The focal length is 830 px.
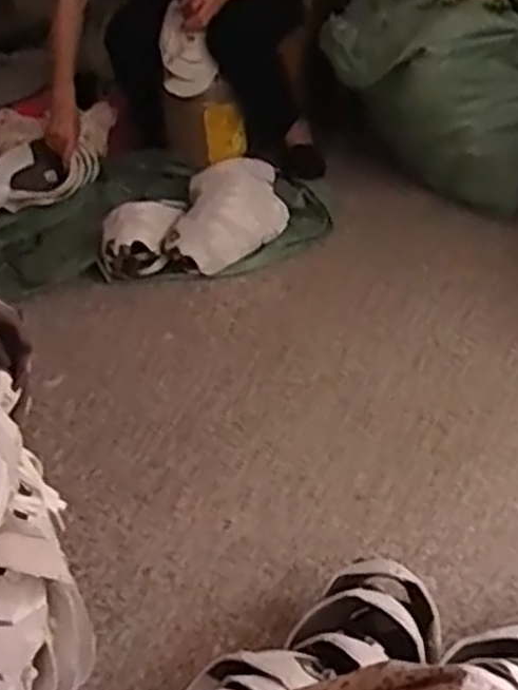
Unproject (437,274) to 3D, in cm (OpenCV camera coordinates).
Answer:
(33.8, -13.1, 159.2)

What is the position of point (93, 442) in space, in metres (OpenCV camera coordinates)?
(-0.251, 0.148, 1.250)

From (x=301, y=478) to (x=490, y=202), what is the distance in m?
0.853

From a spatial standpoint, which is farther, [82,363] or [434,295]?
[434,295]

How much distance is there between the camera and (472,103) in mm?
1648

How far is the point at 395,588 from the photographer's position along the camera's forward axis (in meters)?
1.005

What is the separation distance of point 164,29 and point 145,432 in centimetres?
89.1

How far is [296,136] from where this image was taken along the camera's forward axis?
6.442 feet

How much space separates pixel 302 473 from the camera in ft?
3.925

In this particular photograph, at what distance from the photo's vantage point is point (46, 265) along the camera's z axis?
63.19 inches

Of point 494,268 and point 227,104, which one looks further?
point 227,104

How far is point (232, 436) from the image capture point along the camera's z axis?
4.142 feet

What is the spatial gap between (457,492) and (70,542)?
53.2cm

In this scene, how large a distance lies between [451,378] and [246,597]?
1.738 feet

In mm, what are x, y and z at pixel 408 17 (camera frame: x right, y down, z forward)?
(276, -601, 1581)

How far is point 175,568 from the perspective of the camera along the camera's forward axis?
1063 millimetres

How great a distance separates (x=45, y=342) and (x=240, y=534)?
0.527 metres

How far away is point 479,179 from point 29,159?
0.921 metres

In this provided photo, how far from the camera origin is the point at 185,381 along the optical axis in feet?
4.474

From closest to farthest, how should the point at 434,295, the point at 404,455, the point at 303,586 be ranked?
the point at 303,586 < the point at 404,455 < the point at 434,295

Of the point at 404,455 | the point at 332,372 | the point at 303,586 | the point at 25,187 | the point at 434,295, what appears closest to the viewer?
the point at 303,586

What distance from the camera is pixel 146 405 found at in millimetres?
1313
